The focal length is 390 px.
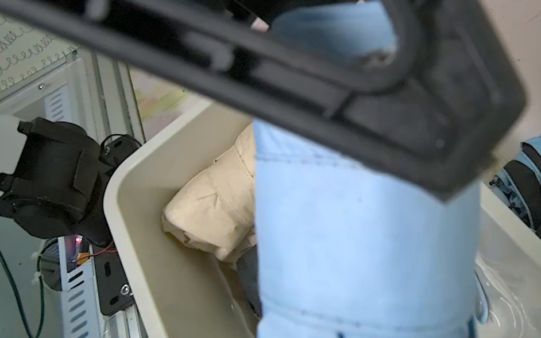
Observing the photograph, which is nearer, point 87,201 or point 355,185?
point 355,185

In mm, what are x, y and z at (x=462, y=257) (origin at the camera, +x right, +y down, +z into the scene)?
(35, 15, 67)

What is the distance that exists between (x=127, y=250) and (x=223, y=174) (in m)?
0.08

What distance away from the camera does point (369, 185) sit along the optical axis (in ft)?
0.21

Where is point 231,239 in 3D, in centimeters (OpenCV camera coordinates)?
(-2.8, 5.2, 34.1)

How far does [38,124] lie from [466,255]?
41.8 cm

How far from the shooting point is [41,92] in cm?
66.9

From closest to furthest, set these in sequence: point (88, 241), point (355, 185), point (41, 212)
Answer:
1. point (355, 185)
2. point (41, 212)
3. point (88, 241)

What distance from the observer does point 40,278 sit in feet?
1.71

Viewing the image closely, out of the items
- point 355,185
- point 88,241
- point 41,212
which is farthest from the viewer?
point 88,241

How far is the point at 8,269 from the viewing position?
547 millimetres

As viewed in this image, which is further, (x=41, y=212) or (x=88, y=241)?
(x=88, y=241)

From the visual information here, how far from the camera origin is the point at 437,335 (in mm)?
66

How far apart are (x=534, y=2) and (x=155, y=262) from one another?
1.530ft

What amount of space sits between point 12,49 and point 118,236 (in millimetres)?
482

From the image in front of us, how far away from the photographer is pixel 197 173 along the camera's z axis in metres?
0.36

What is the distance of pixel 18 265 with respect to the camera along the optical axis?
0.55 m

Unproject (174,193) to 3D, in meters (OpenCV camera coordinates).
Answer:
(-0.076, 0.017, 0.361)

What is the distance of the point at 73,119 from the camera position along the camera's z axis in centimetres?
61.7

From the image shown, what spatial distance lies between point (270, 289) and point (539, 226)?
0.987 ft

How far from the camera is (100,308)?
477 millimetres
